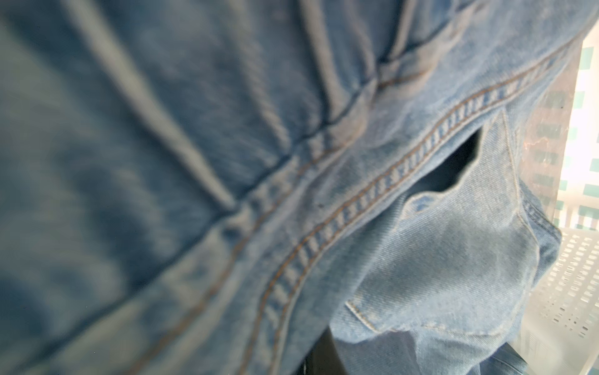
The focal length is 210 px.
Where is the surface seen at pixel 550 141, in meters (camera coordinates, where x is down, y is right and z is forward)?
(-0.051, 0.325, 0.273)

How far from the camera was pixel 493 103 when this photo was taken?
8.5cm

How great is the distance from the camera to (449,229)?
0.125 meters

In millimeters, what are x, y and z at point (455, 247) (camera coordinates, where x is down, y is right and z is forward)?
(36, 92, 125)

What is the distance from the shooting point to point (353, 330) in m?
0.111

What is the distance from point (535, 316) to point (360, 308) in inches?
18.22

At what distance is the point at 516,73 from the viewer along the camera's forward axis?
84 millimetres

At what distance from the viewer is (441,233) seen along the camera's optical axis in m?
0.124

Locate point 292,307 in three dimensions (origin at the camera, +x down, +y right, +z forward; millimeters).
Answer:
(40, -3, 72)

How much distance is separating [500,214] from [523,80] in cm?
9.1

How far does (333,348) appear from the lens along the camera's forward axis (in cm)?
6.2

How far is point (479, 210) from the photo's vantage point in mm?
132

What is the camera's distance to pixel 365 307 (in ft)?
0.370

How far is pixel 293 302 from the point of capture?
0.072 meters

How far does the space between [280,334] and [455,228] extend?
117 millimetres
